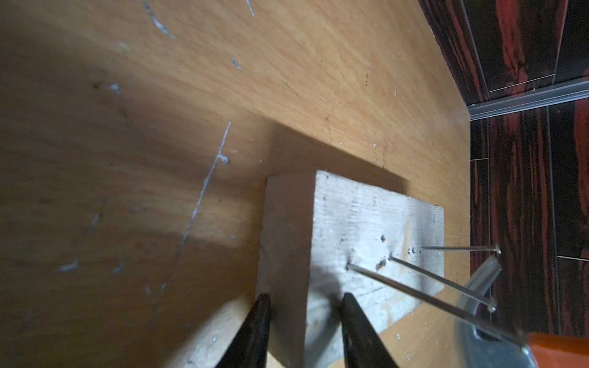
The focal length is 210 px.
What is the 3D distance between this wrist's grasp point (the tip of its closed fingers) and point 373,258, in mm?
45

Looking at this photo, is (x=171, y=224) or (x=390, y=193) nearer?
(x=171, y=224)

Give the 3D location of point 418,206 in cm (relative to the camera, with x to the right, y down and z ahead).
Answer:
(9.3, 1.5, 16.3)

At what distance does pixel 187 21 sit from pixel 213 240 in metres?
0.090

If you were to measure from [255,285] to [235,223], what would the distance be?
3.3 centimetres

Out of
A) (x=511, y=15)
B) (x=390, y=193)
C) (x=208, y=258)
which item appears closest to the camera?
(x=208, y=258)

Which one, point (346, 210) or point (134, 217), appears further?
point (346, 210)

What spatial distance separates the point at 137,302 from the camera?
7.5 centimetres

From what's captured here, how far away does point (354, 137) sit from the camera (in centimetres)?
17.4

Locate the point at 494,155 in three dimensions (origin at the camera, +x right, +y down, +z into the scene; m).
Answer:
(0.523, -0.076, 0.556)

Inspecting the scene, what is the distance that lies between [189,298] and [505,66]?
65.8 cm

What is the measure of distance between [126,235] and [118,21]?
71 mm

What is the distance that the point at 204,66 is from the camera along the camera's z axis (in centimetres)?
9.2

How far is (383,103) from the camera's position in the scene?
0.211 metres

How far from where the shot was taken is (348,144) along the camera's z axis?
0.167m

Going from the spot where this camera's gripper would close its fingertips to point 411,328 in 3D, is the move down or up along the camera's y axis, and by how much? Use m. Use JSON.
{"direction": "down", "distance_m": 0.111}

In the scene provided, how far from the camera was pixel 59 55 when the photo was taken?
6.3 centimetres

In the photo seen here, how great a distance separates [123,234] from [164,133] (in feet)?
0.123

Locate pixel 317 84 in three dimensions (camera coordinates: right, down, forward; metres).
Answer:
(0.012, -0.066, 0.144)

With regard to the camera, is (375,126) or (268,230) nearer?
(268,230)

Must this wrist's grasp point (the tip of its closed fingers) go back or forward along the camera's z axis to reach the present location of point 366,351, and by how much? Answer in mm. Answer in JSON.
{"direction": "back", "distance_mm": 33}

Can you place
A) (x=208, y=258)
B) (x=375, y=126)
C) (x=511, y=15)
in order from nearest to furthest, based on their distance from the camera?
(x=208, y=258), (x=375, y=126), (x=511, y=15)

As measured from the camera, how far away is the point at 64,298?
6.3 centimetres

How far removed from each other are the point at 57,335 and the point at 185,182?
0.056 meters

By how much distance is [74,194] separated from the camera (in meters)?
0.065

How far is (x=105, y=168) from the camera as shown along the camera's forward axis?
0.229 ft

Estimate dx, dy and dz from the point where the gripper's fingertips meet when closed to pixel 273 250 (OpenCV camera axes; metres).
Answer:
(-0.013, -0.021, 0.004)
